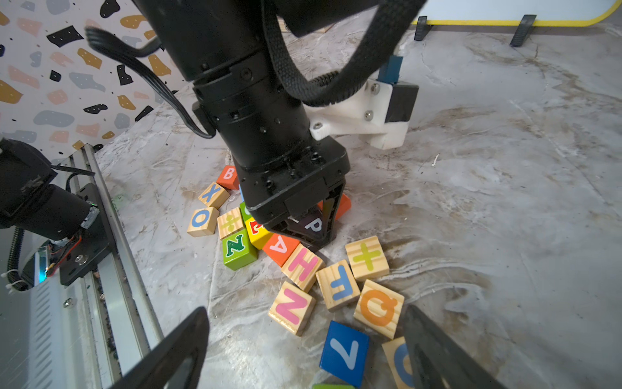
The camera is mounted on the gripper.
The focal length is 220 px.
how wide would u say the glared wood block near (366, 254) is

3.0 cm

